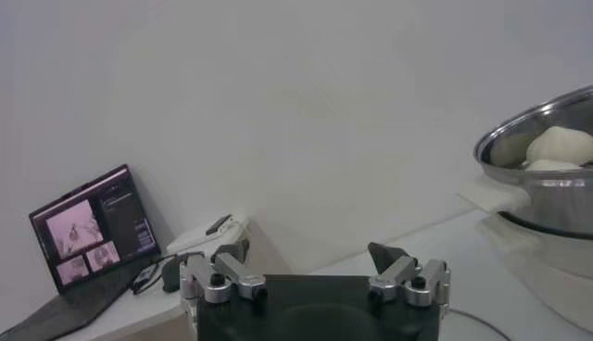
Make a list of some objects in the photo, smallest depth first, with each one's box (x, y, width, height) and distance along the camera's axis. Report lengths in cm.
- metal steamer pot: [474, 86, 119, 154], 29.6 cm
- white steamed bun: [526, 159, 55, 11], 39.3 cm
- white steamed bun: [526, 126, 67, 39], 41.3 cm
- black laptop: [0, 165, 160, 176], 82.0 cm

